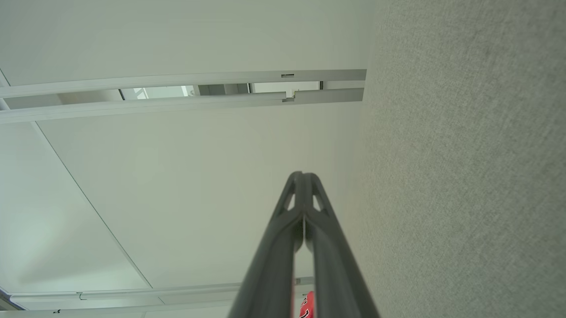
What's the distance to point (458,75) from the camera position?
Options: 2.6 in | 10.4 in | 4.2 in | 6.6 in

6.6 in

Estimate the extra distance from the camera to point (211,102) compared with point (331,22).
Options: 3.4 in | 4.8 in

4.8 in

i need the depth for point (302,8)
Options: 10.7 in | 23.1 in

23.1 in

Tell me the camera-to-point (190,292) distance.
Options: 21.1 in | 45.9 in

45.9 in

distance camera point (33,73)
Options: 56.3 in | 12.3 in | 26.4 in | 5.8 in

26.4 in

